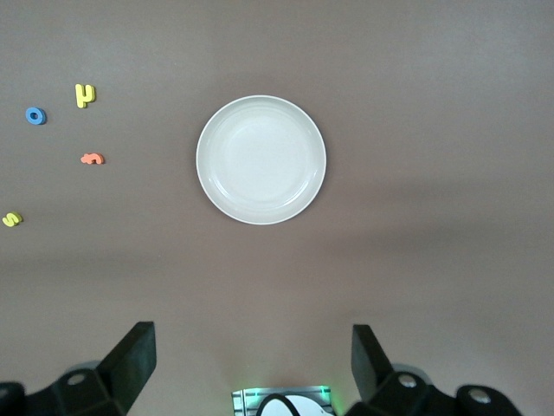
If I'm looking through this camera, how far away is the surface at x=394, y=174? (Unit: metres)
0.544 metres
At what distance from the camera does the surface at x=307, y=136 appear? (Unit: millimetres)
513 millimetres
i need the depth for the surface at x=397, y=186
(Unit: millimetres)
549 millimetres
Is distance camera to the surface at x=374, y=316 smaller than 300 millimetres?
no
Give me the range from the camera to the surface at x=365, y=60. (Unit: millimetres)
495 millimetres
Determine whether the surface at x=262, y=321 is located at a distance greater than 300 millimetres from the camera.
yes
